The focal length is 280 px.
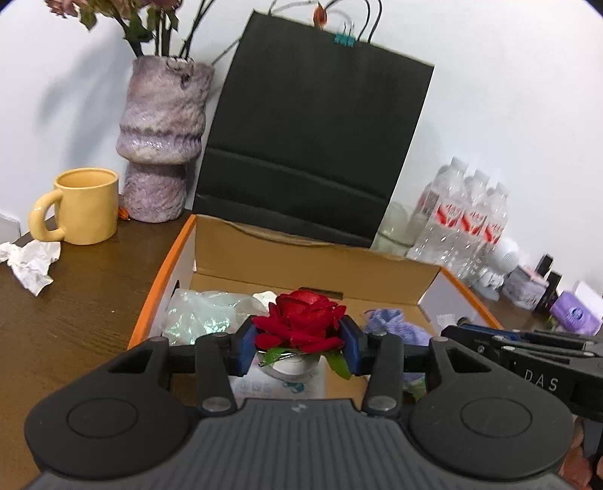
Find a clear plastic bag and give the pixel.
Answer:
(200, 313)

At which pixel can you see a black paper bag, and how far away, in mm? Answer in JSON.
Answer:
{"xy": [313, 147], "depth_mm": 338}

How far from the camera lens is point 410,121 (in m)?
0.31

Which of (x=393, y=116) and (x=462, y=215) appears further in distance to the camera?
(x=462, y=215)

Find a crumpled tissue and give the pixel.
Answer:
(32,260)

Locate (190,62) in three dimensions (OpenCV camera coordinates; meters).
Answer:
(-0.138, -0.240, 0.276)

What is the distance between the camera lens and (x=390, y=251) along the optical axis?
456 mm

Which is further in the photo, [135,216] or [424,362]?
[135,216]

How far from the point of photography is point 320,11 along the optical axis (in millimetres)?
284

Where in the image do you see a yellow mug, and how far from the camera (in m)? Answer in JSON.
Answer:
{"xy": [87, 205], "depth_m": 0.260}

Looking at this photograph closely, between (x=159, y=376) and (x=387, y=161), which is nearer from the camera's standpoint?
(x=159, y=376)

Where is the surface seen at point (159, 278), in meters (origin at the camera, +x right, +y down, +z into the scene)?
(-0.093, 0.017, 0.171)

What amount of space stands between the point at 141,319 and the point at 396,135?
338 mm

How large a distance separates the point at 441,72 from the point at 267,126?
333 mm

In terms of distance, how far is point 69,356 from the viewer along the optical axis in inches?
6.15

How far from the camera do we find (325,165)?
34.6cm

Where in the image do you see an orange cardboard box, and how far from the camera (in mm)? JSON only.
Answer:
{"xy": [166, 271], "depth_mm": 180}

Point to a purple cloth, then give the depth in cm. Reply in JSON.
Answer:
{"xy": [392, 324], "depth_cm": 23.1}

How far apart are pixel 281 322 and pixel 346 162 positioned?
10.32 inches

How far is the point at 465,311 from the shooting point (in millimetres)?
299

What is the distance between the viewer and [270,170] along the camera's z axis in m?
0.35

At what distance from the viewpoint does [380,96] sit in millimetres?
306

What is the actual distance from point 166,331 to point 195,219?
147 millimetres
